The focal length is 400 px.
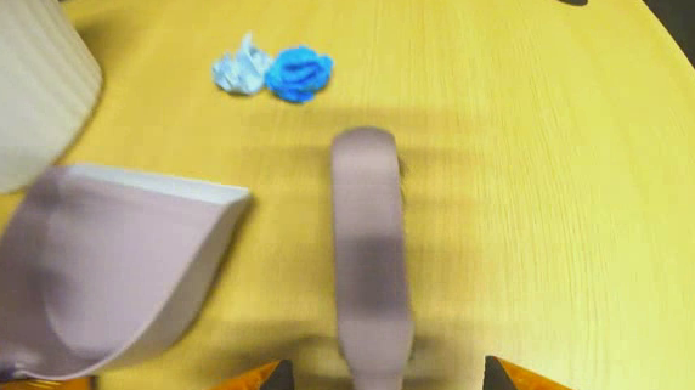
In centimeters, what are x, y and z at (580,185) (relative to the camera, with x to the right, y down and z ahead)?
(14.1, -0.9, 20.6)

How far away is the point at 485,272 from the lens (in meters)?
0.186

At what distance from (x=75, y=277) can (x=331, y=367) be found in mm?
175

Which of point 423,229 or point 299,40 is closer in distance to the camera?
point 423,229

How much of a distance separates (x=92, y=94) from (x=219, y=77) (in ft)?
0.414

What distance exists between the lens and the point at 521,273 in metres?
0.183

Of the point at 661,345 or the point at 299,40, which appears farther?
the point at 299,40

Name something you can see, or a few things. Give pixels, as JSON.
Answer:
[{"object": "broom", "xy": [373, 264]}]

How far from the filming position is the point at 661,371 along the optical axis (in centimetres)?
14.3

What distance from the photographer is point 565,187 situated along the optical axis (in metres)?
0.206

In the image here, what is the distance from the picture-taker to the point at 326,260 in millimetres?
197

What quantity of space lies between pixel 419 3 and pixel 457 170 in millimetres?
211

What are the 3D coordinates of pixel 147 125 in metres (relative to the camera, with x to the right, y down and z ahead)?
(-0.148, -0.060, 0.257)

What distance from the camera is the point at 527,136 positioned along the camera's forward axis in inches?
8.90

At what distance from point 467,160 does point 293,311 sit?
5.40 inches

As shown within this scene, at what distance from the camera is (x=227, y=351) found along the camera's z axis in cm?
17.6

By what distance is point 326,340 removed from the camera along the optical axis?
176 millimetres
